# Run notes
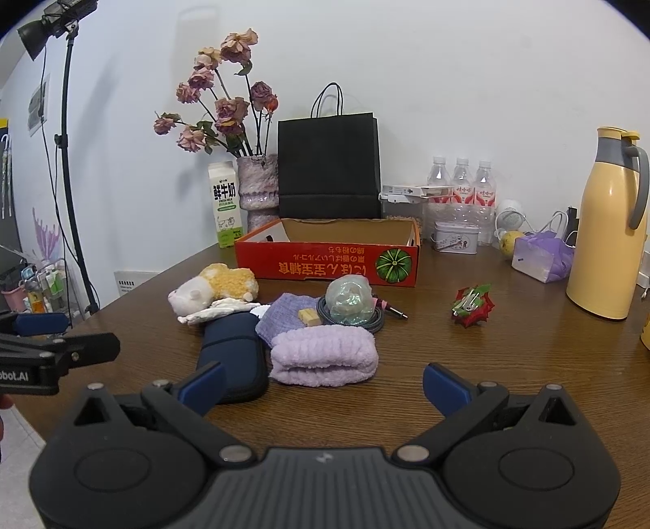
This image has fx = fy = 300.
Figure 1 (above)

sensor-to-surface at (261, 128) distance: 781 mm.
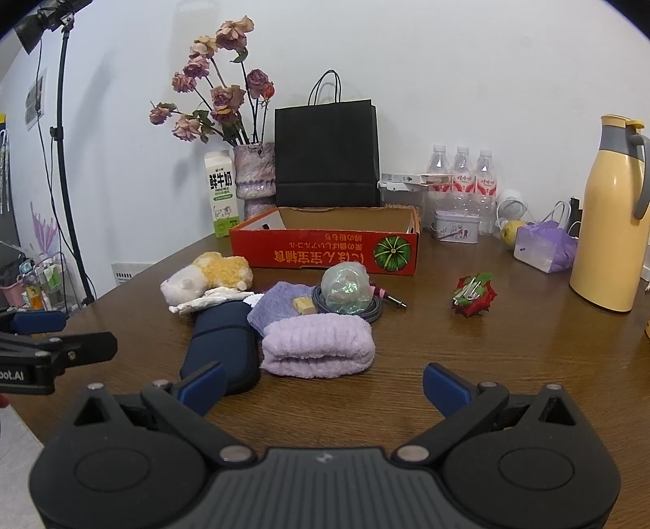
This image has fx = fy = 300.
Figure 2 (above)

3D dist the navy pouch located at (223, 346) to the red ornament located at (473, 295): 289 mm.
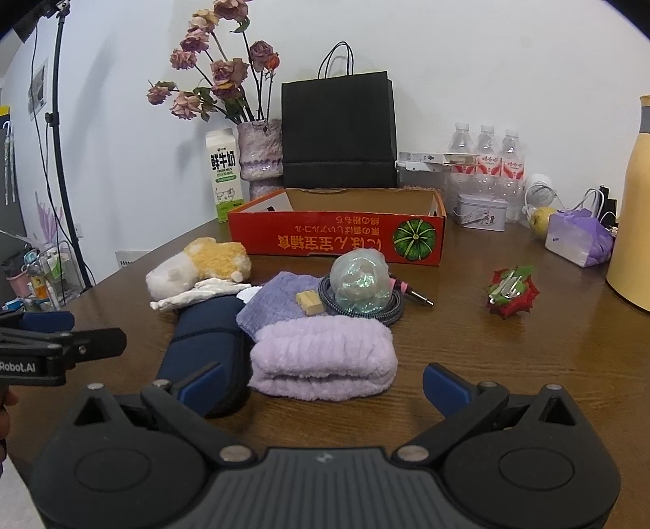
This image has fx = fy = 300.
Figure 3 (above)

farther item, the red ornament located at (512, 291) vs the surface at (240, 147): The surface at (240, 147).
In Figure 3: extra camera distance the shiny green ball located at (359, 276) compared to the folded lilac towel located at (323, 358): 85 mm.
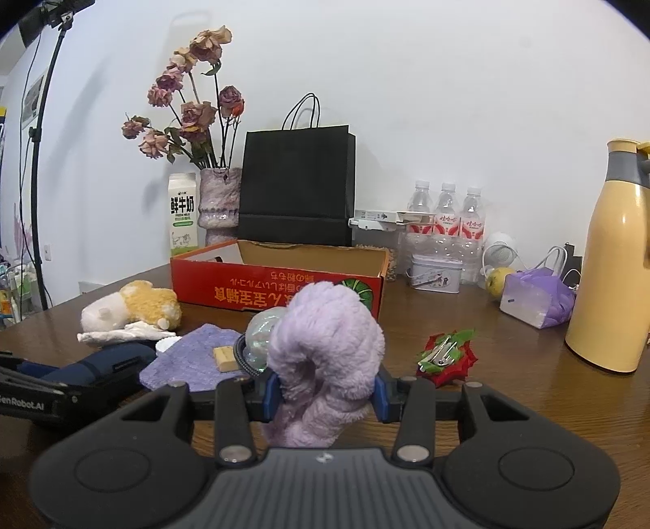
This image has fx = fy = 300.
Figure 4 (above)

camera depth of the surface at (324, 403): 121 mm.
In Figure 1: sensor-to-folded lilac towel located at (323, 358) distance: 261 mm.
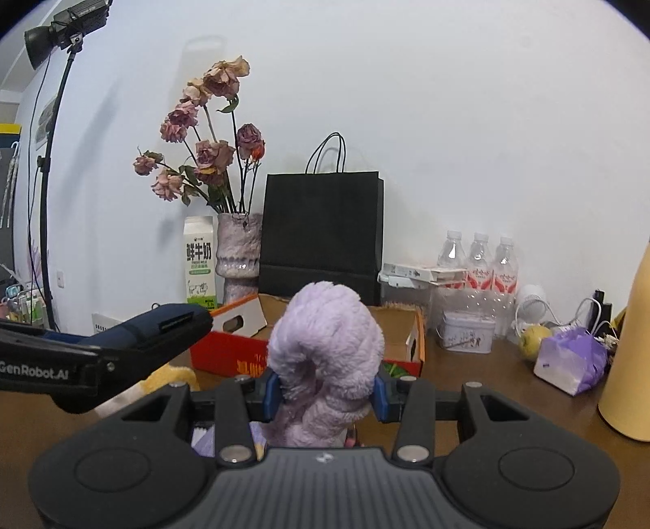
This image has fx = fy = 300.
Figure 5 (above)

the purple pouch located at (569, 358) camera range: 347 mm.
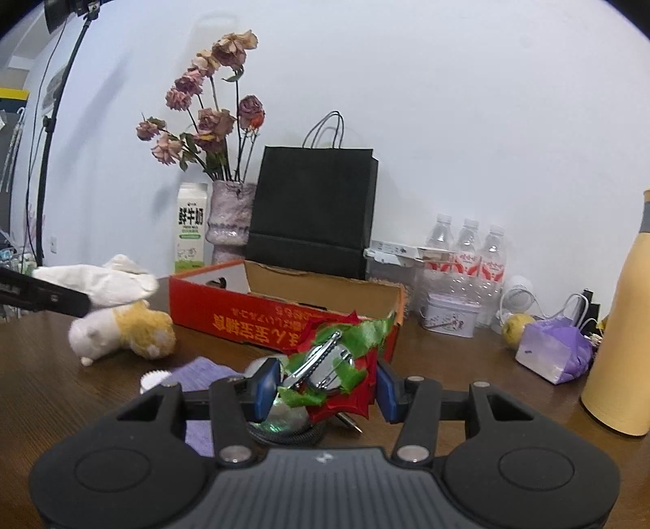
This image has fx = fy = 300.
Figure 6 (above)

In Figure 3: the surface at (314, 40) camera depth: 570 mm.
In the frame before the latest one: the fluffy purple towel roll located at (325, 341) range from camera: 108 mm.
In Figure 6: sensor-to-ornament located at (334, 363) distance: 131 mm.
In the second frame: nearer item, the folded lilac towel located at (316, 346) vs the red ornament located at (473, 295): The folded lilac towel.
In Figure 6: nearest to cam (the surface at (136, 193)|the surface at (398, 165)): The surface at (398, 165).
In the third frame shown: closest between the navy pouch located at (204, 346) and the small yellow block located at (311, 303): The navy pouch.
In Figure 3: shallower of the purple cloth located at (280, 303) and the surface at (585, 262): The purple cloth located at (280, 303).
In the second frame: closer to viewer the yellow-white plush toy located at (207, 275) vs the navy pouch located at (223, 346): The navy pouch.
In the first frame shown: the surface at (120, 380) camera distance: 284 mm.
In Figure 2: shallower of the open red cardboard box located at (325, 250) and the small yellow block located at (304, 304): The small yellow block.
